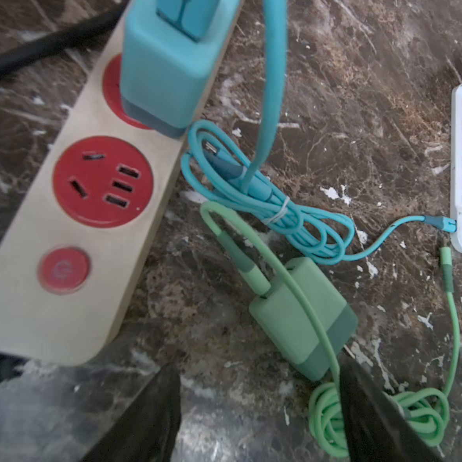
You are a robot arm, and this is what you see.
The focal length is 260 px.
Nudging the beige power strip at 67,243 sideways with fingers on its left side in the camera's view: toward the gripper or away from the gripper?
toward the gripper
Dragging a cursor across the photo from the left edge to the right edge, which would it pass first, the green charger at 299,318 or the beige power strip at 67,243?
the beige power strip
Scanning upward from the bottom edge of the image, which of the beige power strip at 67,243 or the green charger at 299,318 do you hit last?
the beige power strip
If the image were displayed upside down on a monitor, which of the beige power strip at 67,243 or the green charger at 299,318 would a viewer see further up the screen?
the green charger
